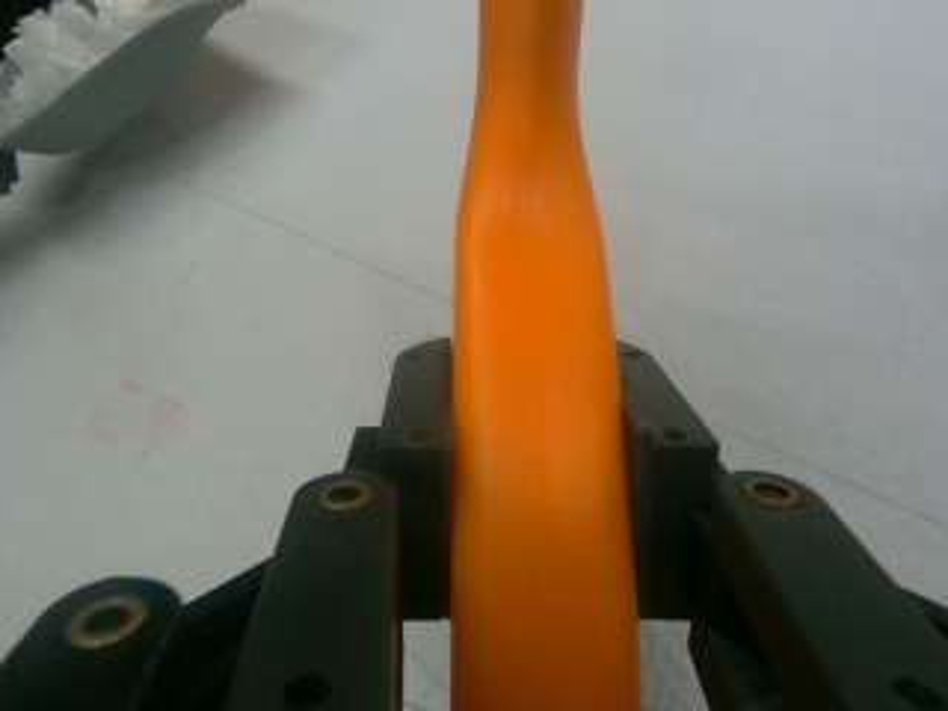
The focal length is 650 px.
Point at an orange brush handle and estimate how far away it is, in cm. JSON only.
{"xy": [543, 605], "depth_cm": 7.5}
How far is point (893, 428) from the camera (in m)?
0.15
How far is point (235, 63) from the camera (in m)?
0.39
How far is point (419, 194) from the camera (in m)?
0.26
